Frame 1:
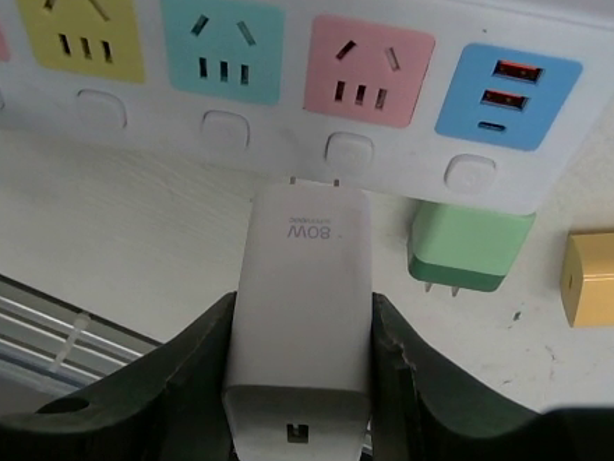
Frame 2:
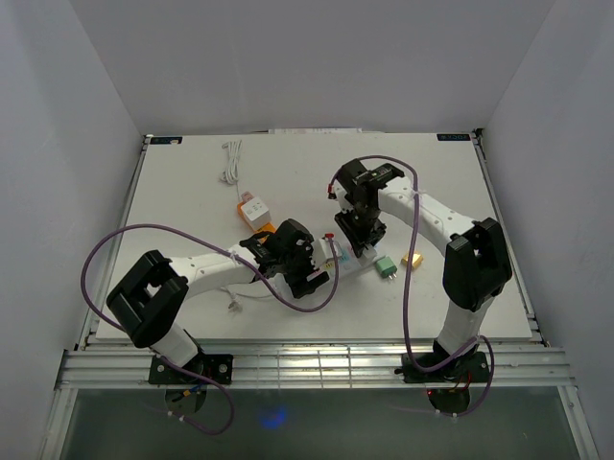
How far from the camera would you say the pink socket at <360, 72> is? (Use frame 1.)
6 in
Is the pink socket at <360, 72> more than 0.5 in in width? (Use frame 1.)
yes
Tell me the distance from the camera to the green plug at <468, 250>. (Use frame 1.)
9 in
